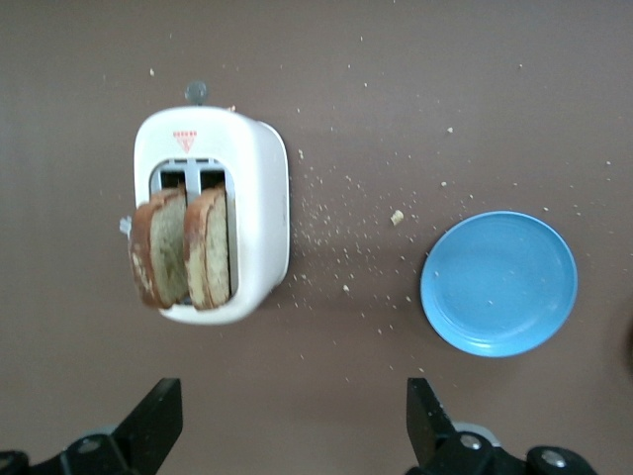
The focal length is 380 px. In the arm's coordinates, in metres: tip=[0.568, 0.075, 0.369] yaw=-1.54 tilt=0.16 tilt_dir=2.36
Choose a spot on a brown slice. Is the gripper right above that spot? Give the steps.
Brown slice: pixel (156, 233)
Where the gripper would land: (344, 233)
Gap right in the image ≈ -0.150 m
Gap up in the image ≈ 0.038 m
Image right, in the arm's axes = (cos(yaw), sin(yaw)) = (cos(-1.54), sin(-1.54)) = (0.031, -1.000)
Image up, in the arm's axes = (-sin(yaw), cos(yaw)) = (1.000, 0.031)
Move = gap right × image right + gap up × image up = -0.150 × (0.031, -1.000) + 0.038 × (1.000, 0.031) = (0.033, 0.151) m
Target = tip + move = (0.568, 0.075) + (0.033, 0.151) = (0.601, 0.226) m
Length of the move = √(0.033² + 0.151²) = 0.155 m
Lined up (within 0.02 m)? 0.155 ≥ 0.02, so no
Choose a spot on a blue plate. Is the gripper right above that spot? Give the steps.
Blue plate: pixel (499, 286)
Where the gripper would land: (344, 233)
Gap right in the image ≈ 0.212 m
Gap up in the image ≈ -0.072 m
Image right, in the arm's axes = (cos(yaw), sin(yaw)) = (cos(-1.54), sin(-1.54)) = (0.031, -1.000)
Image up, in the arm's axes = (-sin(yaw), cos(yaw)) = (1.000, 0.031)
Move = gap right × image right + gap up × image up = 0.212 × (0.031, -1.000) + (-0.072) × (1.000, 0.031) = (-0.065, -0.214) m
Target = tip + move = (0.568, 0.075) + (-0.065, -0.214) = (0.503, -0.139) m
Length of the move = √((-0.065)² + (-0.214)²) = 0.224 m
Lined up (within 0.02 m)? 0.224 ≥ 0.02, so no
